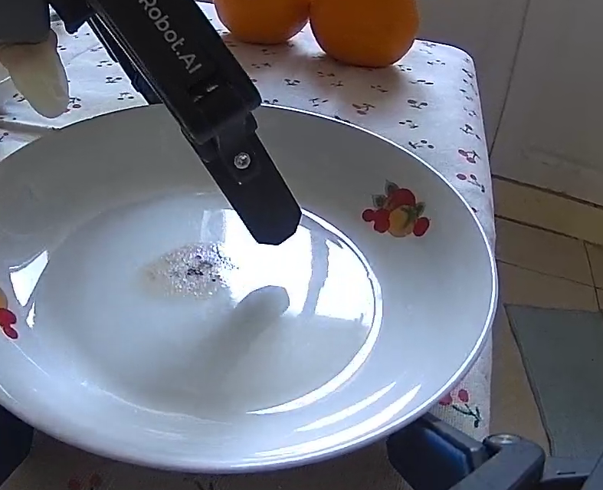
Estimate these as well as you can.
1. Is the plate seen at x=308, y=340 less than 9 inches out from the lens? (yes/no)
Yes
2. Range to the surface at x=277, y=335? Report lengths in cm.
Around 16.4 centimeters
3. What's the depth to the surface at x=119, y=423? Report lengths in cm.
Around 12.9 centimeters
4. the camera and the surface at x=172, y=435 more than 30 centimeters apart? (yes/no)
No
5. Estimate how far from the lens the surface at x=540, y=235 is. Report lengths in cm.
Around 125.4 centimeters
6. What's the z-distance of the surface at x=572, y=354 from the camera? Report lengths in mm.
Around 970 millimeters
